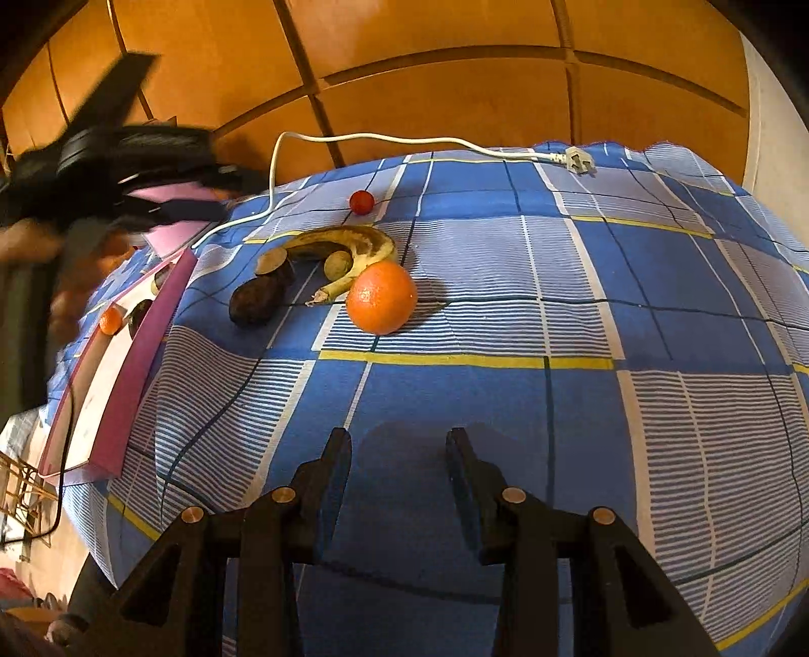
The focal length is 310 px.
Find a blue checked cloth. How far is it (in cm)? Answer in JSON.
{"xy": [611, 329], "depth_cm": 14.4}
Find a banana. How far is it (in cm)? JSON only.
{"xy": [369, 245], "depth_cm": 20.8}
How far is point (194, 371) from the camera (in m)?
0.174
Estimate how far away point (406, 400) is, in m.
0.148
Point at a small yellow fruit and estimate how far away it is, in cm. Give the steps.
Position in the image: (338, 263)
Opposite edges: (325, 276), (349, 253)
Apparent size = sqrt((349 - 325)^2 + (276 - 253)^2) = 33 px
True size: about 2.4 cm
Depth = focal length * true size / apparent size = 310 * 2.4 / 33 = 22.5 cm
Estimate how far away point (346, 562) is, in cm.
10.1
